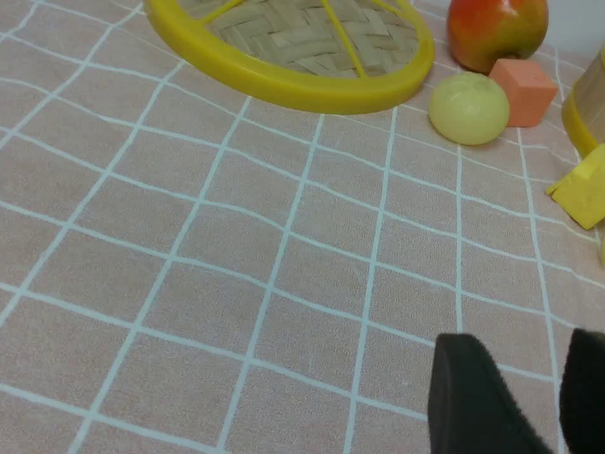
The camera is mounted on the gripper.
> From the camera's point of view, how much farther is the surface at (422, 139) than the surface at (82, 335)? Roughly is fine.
6 inches
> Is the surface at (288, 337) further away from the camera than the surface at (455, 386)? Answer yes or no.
Yes
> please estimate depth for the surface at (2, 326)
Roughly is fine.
8 inches
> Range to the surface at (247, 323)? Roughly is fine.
10 inches
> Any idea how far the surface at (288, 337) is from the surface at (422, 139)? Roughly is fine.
8 inches
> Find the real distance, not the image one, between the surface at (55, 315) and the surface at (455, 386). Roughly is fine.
7 inches
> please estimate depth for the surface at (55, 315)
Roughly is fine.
9 inches
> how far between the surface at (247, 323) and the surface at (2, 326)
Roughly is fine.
4 inches
